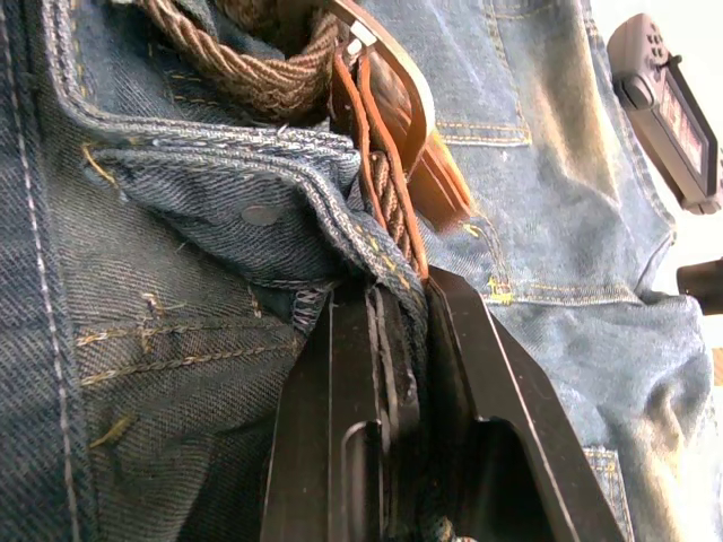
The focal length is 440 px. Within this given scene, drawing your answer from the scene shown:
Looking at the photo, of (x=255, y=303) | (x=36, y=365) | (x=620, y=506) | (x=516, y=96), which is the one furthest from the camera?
(x=516, y=96)

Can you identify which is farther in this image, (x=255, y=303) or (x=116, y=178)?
(x=255, y=303)

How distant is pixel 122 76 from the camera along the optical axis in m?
0.09

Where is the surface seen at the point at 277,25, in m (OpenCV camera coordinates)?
(-0.020, -0.058, 0.106)

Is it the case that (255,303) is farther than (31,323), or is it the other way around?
(255,303)

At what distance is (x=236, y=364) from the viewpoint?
9.7cm

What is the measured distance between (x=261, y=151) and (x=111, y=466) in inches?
2.30

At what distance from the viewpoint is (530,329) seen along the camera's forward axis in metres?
0.20

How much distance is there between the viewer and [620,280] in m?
0.26

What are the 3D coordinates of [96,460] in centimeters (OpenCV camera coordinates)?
(-4.4, 3.2, 7.3)

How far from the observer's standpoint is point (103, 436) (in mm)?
74

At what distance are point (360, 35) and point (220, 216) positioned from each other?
0.05 meters

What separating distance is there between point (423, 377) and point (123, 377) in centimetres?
5.4

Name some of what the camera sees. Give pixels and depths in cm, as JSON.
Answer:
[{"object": "buckle", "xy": [412, 92], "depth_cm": 9.6}, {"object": "belt", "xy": [390, 203], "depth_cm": 8.8}]

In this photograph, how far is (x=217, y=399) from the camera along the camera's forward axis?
0.09 meters

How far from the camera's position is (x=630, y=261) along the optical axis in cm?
27.5

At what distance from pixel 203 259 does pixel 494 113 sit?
189mm

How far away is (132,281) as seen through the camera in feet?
0.29
